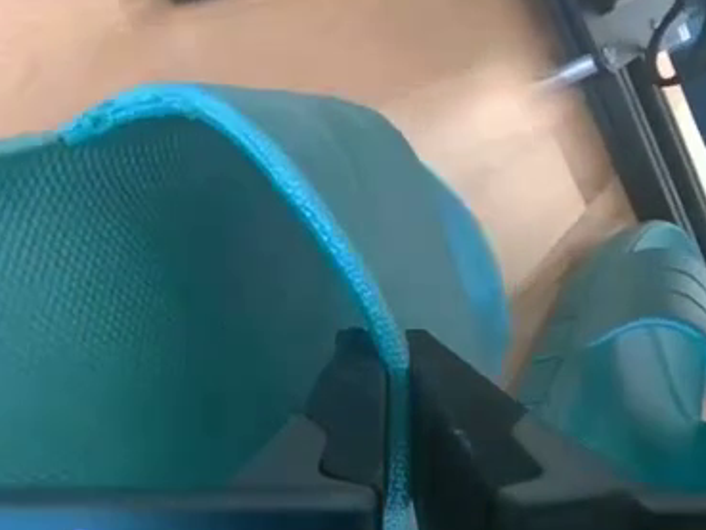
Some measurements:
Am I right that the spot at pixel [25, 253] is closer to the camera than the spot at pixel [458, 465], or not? nope
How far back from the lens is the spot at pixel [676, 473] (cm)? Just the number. 28.7
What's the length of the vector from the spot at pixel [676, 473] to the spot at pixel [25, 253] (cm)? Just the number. 28.4
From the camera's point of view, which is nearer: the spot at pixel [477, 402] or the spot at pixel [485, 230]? spot at pixel [477, 402]
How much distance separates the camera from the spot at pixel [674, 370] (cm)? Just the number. 30.6
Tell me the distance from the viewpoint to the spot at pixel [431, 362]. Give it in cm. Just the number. 8.8
